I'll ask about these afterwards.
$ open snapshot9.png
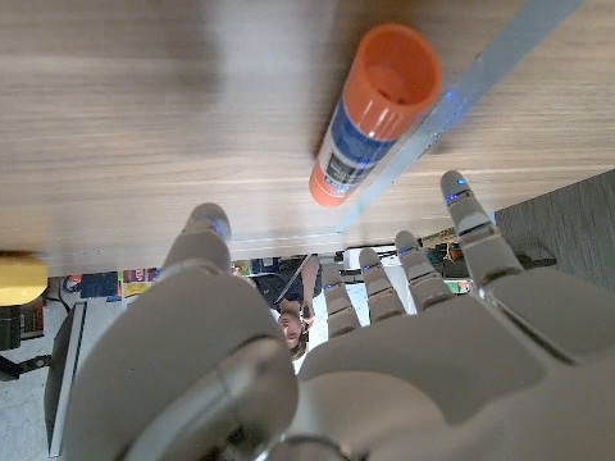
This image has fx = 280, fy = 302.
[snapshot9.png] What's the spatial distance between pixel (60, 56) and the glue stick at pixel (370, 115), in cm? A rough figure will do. Around 10 centimetres.
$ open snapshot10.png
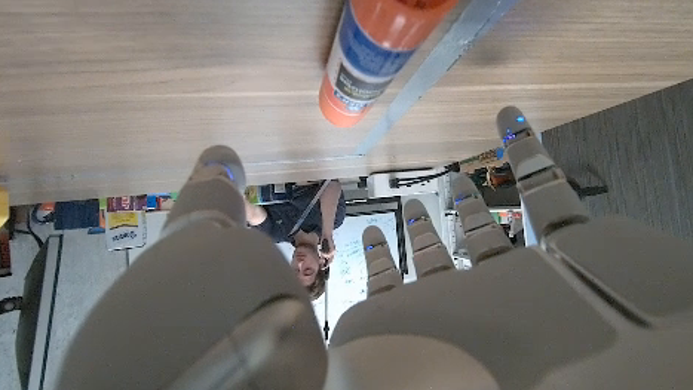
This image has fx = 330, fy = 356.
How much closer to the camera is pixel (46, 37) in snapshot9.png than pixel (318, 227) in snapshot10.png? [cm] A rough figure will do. 170 centimetres.
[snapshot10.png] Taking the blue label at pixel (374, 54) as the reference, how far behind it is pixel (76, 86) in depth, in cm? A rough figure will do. Around 7 centimetres.
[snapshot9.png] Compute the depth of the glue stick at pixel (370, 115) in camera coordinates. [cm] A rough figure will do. Around 9 centimetres.
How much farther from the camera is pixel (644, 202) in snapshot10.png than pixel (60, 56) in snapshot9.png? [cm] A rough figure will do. 98 centimetres.
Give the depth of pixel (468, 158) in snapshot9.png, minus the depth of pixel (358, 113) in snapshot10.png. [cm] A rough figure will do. 3 centimetres.
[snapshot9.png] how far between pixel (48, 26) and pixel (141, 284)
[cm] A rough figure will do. Around 110 centimetres.
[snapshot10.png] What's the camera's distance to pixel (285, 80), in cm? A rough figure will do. Around 18 centimetres.
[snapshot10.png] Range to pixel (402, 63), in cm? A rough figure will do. Around 11 centimetres.
